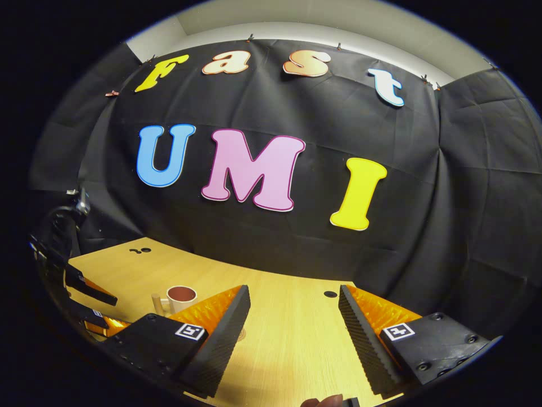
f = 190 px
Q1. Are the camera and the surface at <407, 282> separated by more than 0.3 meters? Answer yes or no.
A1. Yes

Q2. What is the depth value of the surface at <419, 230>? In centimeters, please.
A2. Depth: 62.0 centimeters.

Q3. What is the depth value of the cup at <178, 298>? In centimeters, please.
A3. I'd estimate 35.2 centimeters.

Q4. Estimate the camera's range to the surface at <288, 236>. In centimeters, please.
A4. The surface at <288, 236> sits about 70.1 centimeters away.

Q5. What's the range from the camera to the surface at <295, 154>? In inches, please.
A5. Around 25.2 inches.

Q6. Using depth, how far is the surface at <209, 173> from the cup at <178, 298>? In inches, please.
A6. Close to 20.2 inches.

